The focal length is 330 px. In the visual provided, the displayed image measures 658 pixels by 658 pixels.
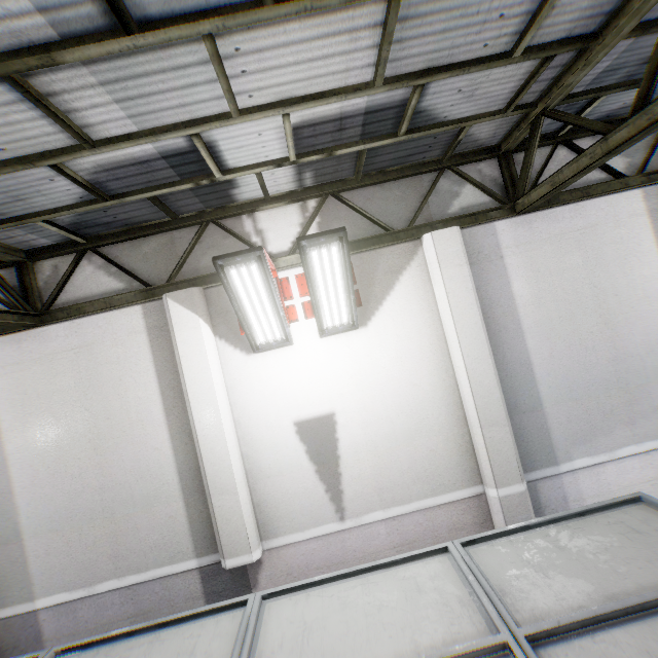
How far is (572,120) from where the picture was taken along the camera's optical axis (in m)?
3.83

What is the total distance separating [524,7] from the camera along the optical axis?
2854mm

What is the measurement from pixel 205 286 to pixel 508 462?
517cm

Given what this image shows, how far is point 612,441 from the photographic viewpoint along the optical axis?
5.05m

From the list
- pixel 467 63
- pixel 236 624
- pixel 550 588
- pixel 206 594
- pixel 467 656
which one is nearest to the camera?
pixel 467 656

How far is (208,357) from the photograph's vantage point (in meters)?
4.75

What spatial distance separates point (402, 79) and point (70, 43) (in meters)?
2.74

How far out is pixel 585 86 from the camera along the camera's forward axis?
4234 mm

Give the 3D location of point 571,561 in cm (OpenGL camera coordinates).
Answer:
(204, -196, -277)

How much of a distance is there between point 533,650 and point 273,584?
3.86 m

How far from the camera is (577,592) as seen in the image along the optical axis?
8.14ft

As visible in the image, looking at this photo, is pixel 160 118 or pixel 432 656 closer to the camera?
pixel 432 656

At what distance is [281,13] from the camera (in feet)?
7.68

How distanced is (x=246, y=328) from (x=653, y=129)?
191 inches

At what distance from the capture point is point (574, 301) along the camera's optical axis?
5.14 metres

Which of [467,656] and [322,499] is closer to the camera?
[467,656]

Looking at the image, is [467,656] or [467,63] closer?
[467,656]

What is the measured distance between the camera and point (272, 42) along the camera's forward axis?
2619 millimetres

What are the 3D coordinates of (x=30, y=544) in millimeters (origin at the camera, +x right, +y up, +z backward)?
(-4355, -3140, -4797)

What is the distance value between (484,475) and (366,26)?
216 inches

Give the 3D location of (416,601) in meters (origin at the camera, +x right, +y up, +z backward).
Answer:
(0.73, -2.28, -2.74)

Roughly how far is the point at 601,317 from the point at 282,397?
512 centimetres

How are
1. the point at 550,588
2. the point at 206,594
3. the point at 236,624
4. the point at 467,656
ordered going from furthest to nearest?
the point at 206,594 → the point at 236,624 → the point at 550,588 → the point at 467,656
